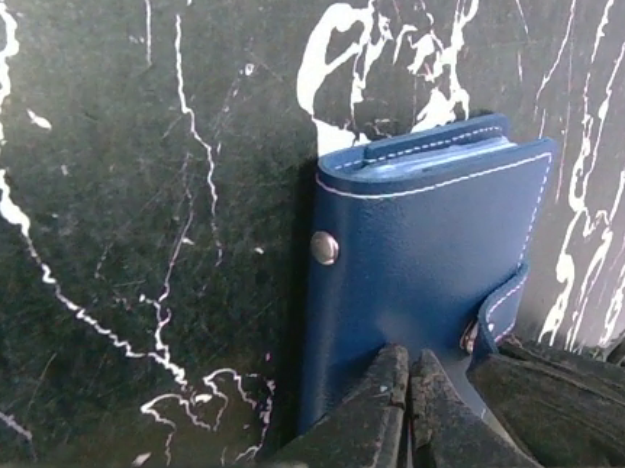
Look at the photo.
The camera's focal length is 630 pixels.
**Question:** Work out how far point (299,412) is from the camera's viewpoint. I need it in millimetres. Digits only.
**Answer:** 151

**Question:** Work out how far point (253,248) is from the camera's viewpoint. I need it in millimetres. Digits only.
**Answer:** 120

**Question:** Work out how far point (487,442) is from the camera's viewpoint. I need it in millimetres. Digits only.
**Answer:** 83

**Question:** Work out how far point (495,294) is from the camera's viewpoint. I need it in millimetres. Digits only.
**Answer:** 162

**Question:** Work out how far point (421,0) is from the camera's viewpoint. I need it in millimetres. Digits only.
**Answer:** 129

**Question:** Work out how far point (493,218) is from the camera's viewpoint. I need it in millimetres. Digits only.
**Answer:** 147

